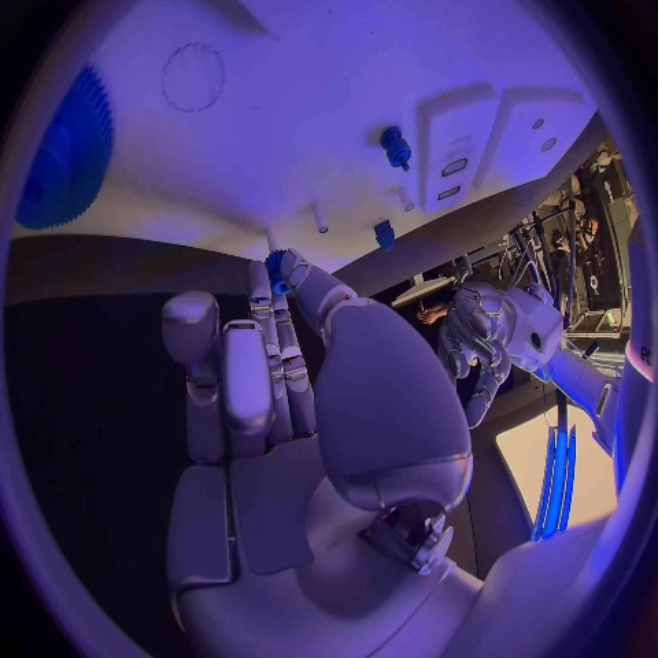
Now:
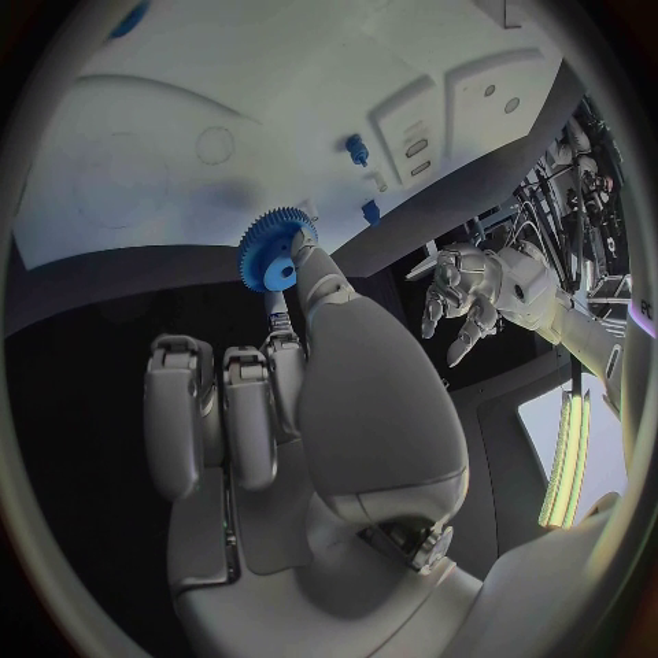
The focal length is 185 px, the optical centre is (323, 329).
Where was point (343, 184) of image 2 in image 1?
[363, 192]
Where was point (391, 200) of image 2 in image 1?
[405, 224]
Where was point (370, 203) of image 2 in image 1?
[385, 223]
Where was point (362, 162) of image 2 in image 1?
[403, 164]
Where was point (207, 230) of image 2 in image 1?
[177, 222]
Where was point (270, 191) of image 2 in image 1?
[272, 178]
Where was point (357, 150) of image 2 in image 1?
[397, 147]
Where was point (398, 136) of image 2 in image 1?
[443, 146]
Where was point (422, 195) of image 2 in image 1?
[435, 223]
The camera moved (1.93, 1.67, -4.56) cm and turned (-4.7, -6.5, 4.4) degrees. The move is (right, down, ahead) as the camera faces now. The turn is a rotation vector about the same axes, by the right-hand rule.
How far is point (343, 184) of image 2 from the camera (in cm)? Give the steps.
Same point in image 1: (363, 192)
Lens distortion: too large to triangulate
Depth: about 16.4 cm
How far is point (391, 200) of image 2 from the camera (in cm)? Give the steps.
Same point in image 1: (405, 224)
Lens distortion: too large to triangulate
Depth: about 22.5 cm
